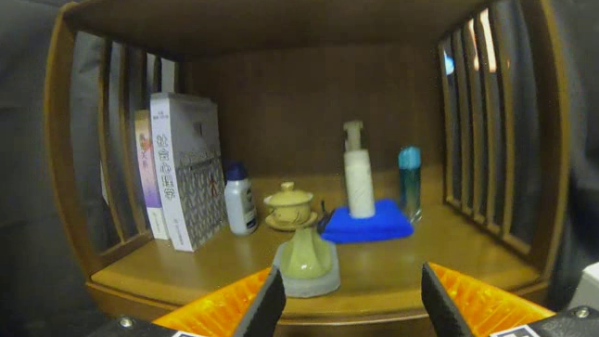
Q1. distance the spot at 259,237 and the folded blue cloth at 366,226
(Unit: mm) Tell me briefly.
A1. Approximately 171 mm.

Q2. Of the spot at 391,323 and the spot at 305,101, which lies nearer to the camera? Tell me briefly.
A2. The spot at 391,323 is nearer.

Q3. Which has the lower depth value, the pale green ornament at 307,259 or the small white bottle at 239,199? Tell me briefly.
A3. Should be the pale green ornament.

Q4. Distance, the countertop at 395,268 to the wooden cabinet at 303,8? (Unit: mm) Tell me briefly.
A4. Roughly 385 mm.

